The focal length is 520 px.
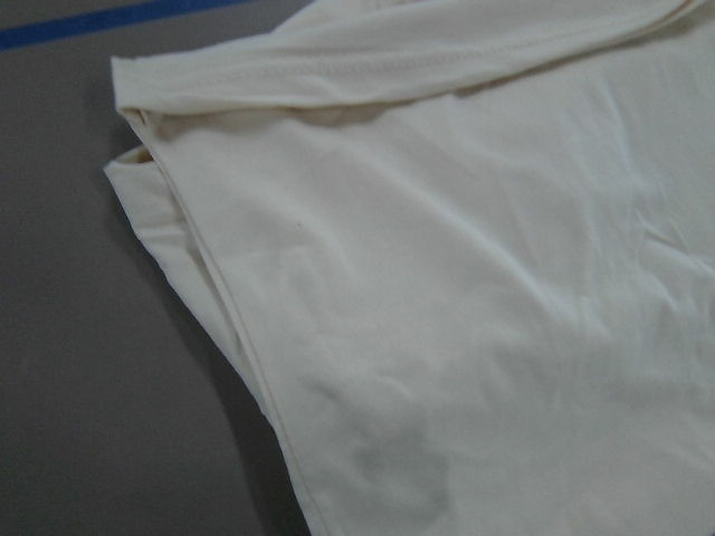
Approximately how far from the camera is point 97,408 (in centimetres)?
18.4

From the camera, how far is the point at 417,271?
0.210 m

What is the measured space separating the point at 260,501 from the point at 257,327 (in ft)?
0.201

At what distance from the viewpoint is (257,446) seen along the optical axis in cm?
18.8

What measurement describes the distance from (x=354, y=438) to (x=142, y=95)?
153 mm

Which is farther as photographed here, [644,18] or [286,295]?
[644,18]

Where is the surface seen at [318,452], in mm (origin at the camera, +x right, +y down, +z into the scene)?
(-14, 64, 184)

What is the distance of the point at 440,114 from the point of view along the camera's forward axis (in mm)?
230

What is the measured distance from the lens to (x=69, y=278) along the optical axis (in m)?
0.193

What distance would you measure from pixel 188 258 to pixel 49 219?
55mm

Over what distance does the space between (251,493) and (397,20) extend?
7.95 inches

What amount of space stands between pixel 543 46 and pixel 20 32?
229 mm

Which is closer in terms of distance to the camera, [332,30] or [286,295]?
[286,295]

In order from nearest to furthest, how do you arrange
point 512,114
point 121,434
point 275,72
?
point 121,434 → point 275,72 → point 512,114

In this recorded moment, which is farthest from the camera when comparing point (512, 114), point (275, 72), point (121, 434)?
point (512, 114)

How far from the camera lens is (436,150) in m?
0.224

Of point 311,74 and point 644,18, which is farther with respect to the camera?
point 644,18

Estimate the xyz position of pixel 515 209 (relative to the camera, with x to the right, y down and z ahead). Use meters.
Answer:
(0.068, -0.027, 0.224)

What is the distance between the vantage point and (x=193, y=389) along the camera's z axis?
0.190 m

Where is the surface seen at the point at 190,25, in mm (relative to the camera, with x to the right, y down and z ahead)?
(-73, -108, 227)

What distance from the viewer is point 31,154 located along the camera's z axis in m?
0.203

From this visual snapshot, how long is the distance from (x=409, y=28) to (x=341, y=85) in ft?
0.138

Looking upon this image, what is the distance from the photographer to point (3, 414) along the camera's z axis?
0.588ft
